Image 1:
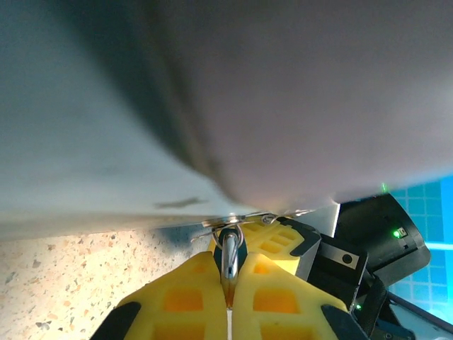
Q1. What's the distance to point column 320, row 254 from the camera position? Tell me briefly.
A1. Close to 7.4 inches.

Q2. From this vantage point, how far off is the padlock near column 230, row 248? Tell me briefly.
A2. 3.1 inches or so.

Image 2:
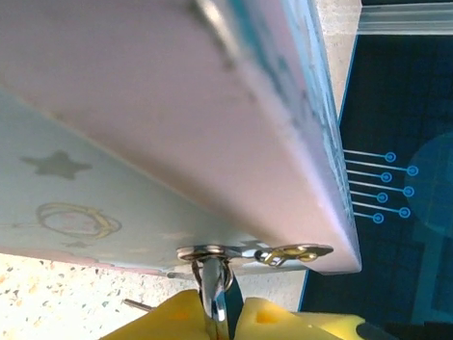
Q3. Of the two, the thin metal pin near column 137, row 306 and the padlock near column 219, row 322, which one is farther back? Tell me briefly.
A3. The thin metal pin is farther.

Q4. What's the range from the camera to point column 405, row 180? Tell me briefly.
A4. The camera is 25.6 inches from point column 405, row 180.

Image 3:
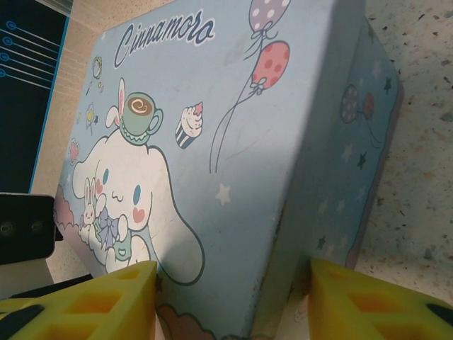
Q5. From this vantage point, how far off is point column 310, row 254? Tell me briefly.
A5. The depth is 3.3 inches.

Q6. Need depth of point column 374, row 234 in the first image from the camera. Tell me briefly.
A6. Looks like 9.2 inches.

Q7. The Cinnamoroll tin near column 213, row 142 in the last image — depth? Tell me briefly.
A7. I'd estimate 3.3 inches.

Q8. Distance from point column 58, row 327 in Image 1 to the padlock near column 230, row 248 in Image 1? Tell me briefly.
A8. Looks like 3.1 inches.

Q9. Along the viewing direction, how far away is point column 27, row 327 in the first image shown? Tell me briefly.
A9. Point column 27, row 327 in the first image shown sits about 3.6 inches away.

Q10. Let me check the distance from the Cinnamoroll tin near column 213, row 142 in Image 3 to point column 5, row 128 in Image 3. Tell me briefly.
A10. They're about 29.5 inches apart.

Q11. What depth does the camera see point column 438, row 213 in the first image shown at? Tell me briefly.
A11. Its depth is about 23.2 inches.

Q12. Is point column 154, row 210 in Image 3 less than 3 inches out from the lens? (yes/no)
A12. No.

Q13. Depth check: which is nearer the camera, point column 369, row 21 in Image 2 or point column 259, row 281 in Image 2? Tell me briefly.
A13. point column 259, row 281 in Image 2

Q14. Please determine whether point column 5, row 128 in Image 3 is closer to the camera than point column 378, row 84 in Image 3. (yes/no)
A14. No.

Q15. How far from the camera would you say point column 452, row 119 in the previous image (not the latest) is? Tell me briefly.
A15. 25.2 inches, roughly.

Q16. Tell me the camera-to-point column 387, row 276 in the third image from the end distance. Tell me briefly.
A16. 9.6 inches or so.

